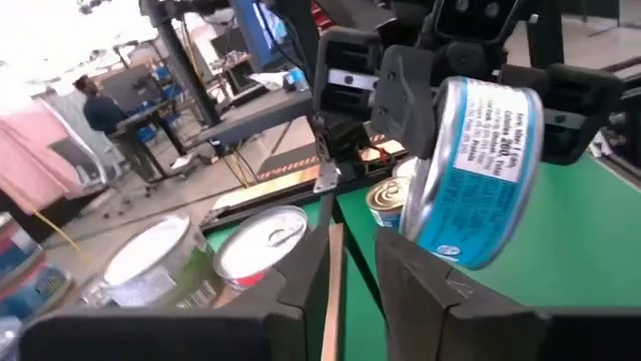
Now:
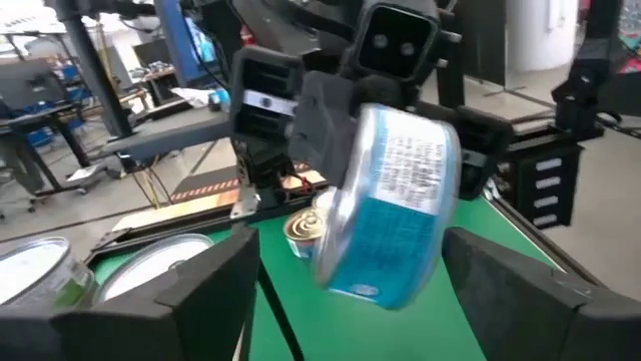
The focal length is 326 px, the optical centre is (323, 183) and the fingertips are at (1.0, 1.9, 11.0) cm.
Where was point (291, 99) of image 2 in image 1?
[372, 74]
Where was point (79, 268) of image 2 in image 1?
[200, 237]
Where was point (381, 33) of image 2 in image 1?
out of view
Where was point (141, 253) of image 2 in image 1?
[243, 225]
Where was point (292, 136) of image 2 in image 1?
[374, 110]
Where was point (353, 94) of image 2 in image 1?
[433, 64]
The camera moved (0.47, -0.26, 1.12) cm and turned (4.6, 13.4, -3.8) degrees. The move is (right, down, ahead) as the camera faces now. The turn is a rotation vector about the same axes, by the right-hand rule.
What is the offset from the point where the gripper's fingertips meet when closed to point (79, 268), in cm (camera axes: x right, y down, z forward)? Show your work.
In image 1: (200, 237)
Lens distortion: small, but the shift is too small to rely on once the turn is undone
Depth by eye: about 23.1 cm
Right of the camera: about -17.6 cm
Down from the camera: about 6.1 cm
From the fingertips = (right, down, depth) - fingertips = (-17.6, 6.1, 23.1) - (1.0, 1.9, 11.0) = (-18.6, 4.2, 12.1) cm
Is that point where the fingertips would close? no
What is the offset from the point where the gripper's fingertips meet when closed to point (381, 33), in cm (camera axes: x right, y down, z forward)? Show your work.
In image 1: out of view, so can't triangulate
Depth by eye: about 19.9 cm
Right of the camera = (x - centre x) * depth / focal length = (381 - 323) * 19.9 / 326 = 3.5 cm
Down from the camera = (y - centre y) * depth / focal length = (33 - 183) * 19.9 / 326 = -9.2 cm
From the fingertips = (right, down, depth) - fingertips = (3.5, -9.2, 19.9) - (1.0, 1.9, 11.0) = (2.5, -11.1, 8.9) cm
Is that point where the fingertips would close? no
